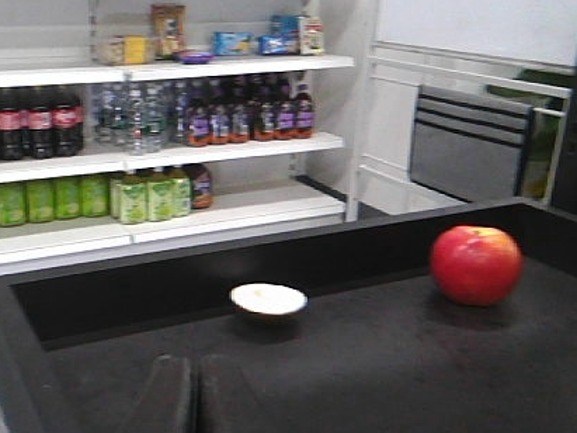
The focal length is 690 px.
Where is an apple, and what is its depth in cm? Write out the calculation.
Pixel: (473, 260)
Edge pixels: (472, 303), (479, 226)
Size in the image = √((479 − 472)² + (303 − 226)²) = 77 px
Actual size ≈ 8.8 cm
Distance = focal length × actual size ÷ size in the image = 690 × 8.8 ÷ 77 = 78.9 cm
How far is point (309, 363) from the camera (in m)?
0.681
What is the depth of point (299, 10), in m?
2.845
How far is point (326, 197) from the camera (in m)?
2.847
